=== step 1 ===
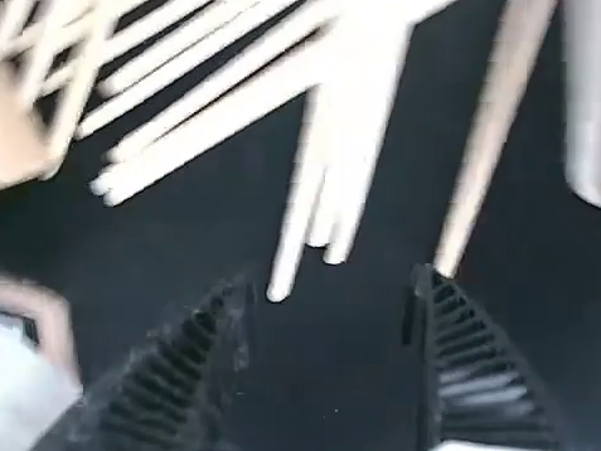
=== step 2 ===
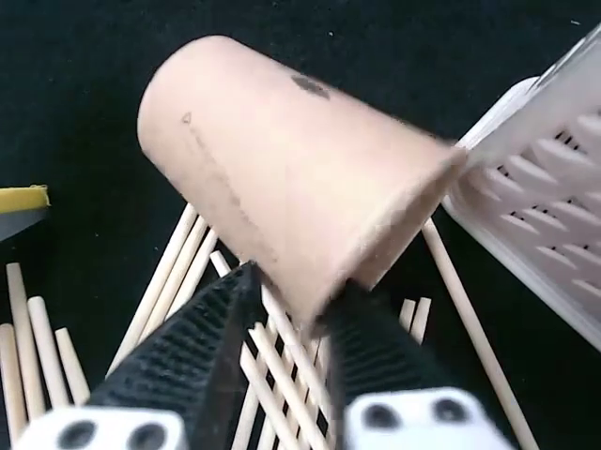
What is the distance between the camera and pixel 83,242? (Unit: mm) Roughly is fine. Approx. 174 millimeters
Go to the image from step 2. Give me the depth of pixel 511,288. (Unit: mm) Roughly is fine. Approx. 168 millimeters
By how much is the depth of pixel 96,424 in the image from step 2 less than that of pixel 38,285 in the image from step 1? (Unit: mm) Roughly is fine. 129 millimeters
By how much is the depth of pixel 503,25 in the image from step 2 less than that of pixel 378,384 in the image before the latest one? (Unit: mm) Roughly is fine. 71 millimeters
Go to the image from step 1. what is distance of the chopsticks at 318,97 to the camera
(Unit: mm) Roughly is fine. Approx. 219 millimeters
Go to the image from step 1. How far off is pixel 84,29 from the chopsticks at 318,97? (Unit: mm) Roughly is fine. Approx. 85 millimeters
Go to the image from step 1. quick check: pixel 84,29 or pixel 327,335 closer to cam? Pixel 84,29
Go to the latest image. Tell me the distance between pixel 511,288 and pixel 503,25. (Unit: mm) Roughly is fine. Approx. 112 millimeters
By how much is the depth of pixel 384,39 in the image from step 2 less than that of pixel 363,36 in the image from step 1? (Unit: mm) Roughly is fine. 40 millimeters
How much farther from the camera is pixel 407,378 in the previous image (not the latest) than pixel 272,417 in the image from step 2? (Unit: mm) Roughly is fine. 95 millimeters
